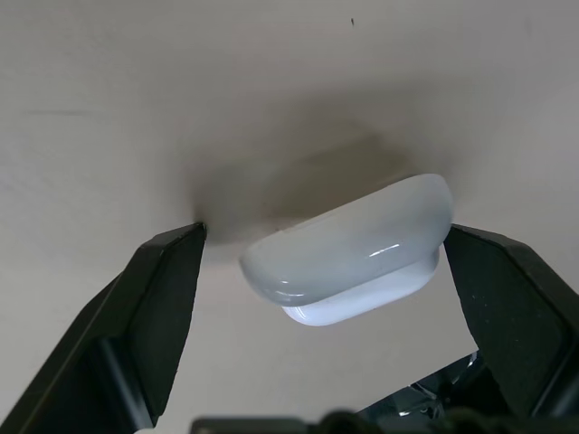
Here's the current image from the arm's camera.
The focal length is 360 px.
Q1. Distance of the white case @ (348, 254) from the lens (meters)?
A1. The depth is 0.078 m.

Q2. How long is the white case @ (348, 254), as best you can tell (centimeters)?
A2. Roughly 4.8 cm.

